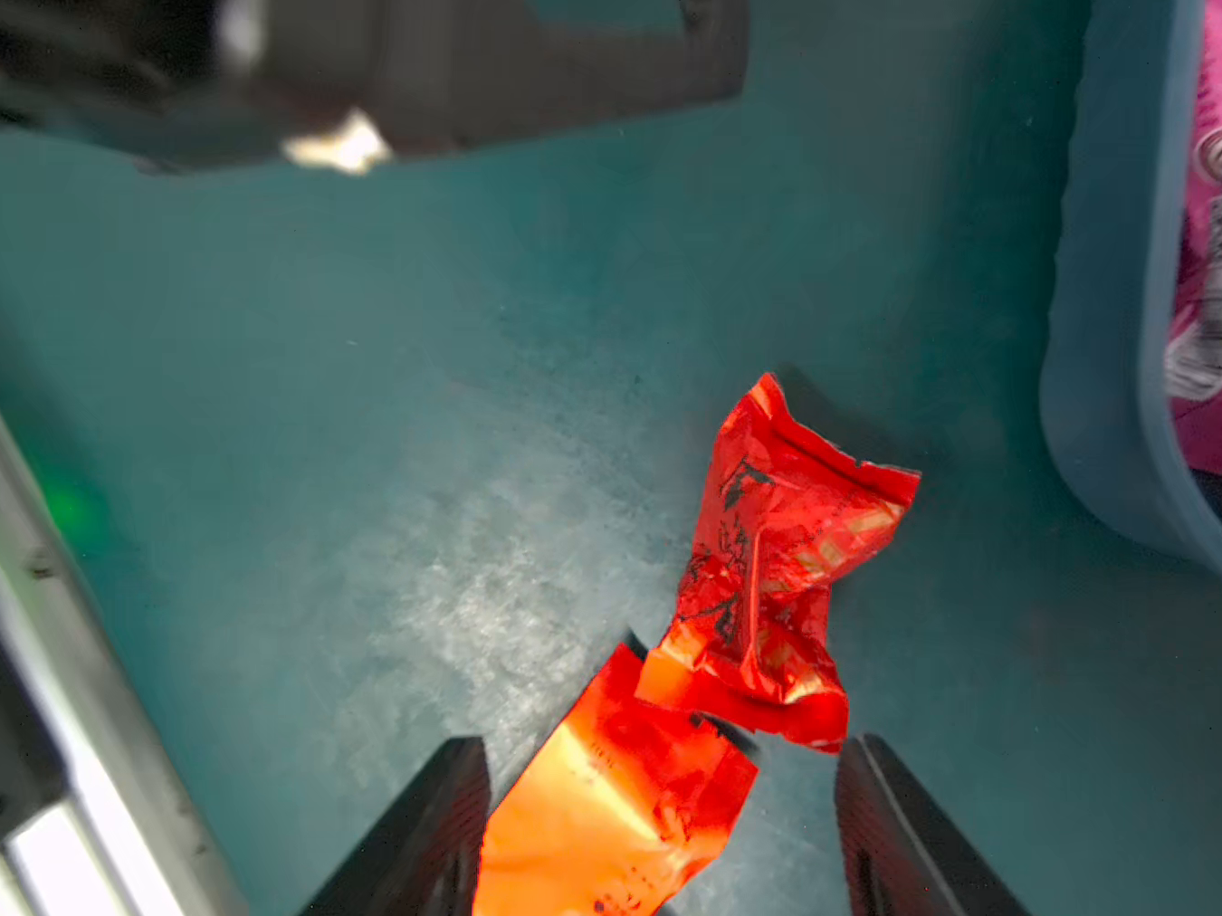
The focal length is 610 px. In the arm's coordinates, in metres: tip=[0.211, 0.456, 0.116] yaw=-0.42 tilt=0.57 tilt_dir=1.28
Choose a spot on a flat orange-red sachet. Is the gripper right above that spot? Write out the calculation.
Flat orange-red sachet: at (602, 834)
Spot straight below the gripper: (668, 673)
Error right in the picture ≈ -0.019 m
Error up in the picture ≈ -0.046 m
Picture right, in the arm's axes = (cos(yaw), sin(yaw)) = (cos(-0.42), sin(-0.42)) = (0.913, -0.408)
Picture up, in the arm's axes = (-sin(yaw), cos(yaw)) = (0.408, 0.913)
Move = error right * picture right + error up * picture up = -0.019 * (0.913, -0.408) + (-0.046) * (0.408, 0.913) = (-0.036, -0.034) m
Goal = tip + move = (0.211, 0.456) + (-0.036, -0.034) = (0.175, 0.422) m
Length of the move = sqrt((-0.036)^2 + (-0.034)^2) = 0.050 m
Lined up (within 0.02 m)? 0.050 >= 0.02, so no
